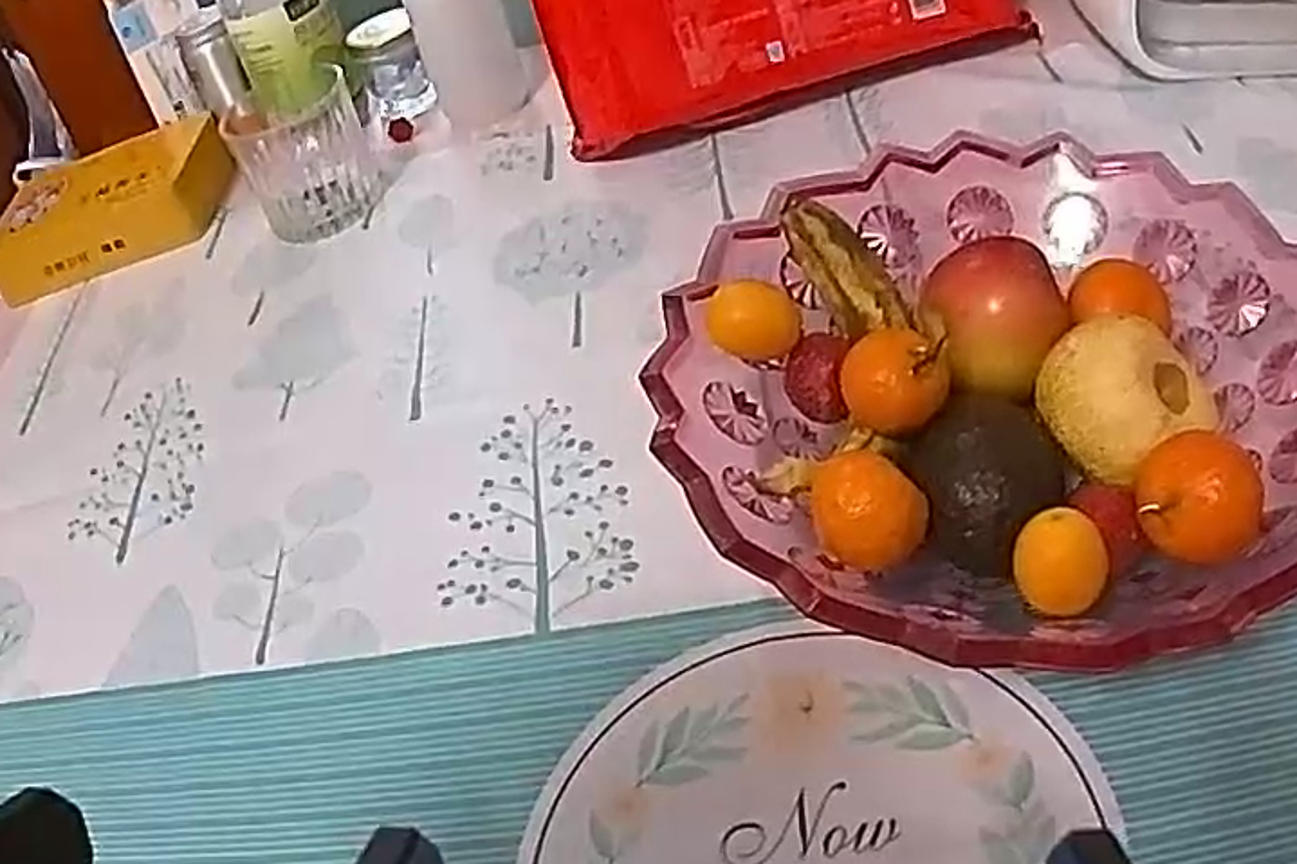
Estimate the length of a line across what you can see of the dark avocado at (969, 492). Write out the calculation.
Physical span ≈ 6.1 cm
Edges: (929, 548), (1030, 411)
Span in the image = √((1030 - 929)² + (548 - 411)²) = 170 px
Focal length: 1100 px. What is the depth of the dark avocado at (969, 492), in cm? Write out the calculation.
Distance = focal length × physical span / span in the image = 1100 × 6.1 / 170 = 39.5 cm
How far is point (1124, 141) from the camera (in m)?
0.565
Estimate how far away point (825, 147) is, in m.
0.594
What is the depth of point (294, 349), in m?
0.559
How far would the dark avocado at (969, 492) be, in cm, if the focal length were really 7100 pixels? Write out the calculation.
Distance = focal length × physical span / span in the image = 7100 × 6.1 / 170 = 254.8 cm
